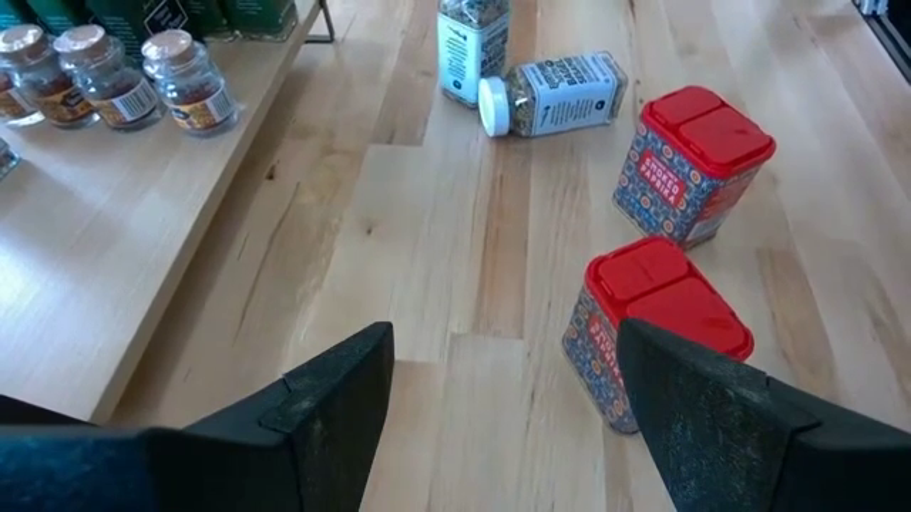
**Relative to the gripper, is the red paprika tin located at x=701, y=150 on the left? Format: JSON**
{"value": false}

**To center the gripper on the cork-topped jar located at x=30, y=63, go left or right? Format: JSON**
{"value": "left"}

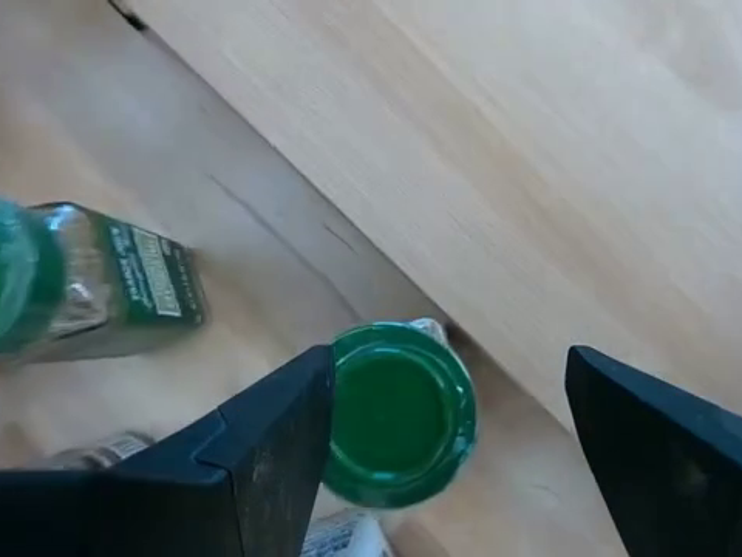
**Relative to the gripper, is the small jar located at x=42, y=283 on the left? Format: JSON**
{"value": true}

